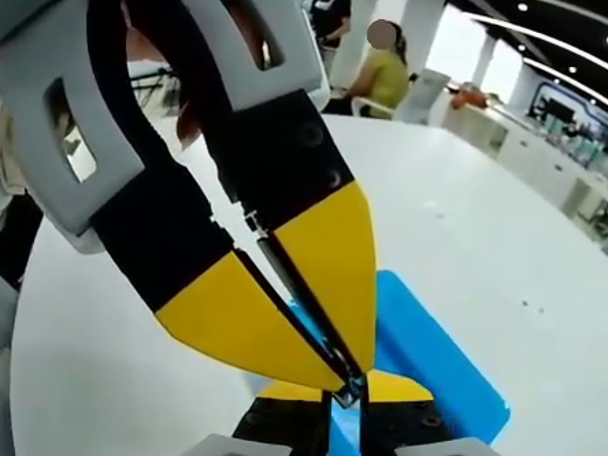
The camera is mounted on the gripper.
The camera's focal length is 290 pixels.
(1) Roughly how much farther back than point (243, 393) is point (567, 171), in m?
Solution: 1.37 meters
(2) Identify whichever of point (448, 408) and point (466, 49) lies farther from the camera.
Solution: point (466, 49)
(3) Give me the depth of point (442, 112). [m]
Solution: 2.49 meters
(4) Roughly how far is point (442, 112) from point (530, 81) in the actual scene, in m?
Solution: 3.63 meters
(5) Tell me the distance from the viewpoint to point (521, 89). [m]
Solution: 3.99 meters
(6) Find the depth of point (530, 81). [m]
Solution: 3.79 meters
